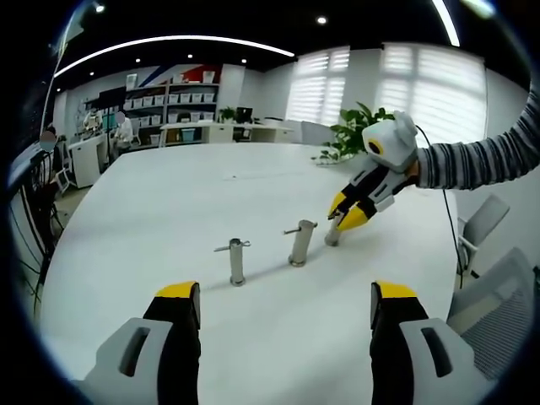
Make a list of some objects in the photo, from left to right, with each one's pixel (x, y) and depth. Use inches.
- white storage bin: [144, 121]; 133.7 in
- white storage bin: [159, 99]; 131.7 in
- white storage bin: [184, 98]; 146.2 in
- white storage bin: [194, 116]; 162.1 in
- white storage bin: [196, 98]; 153.4 in
- white storage bin: [207, 116]; 168.9 in
- white storage bin: [208, 98]; 161.1 in
- white storage bin: [208, 76]; 149.9 in
- white desk: [213, 132]; 100.8 in
- white window blind: [318, 83]; 120.8 in
- green potted plant: [348, 143]; 31.4 in

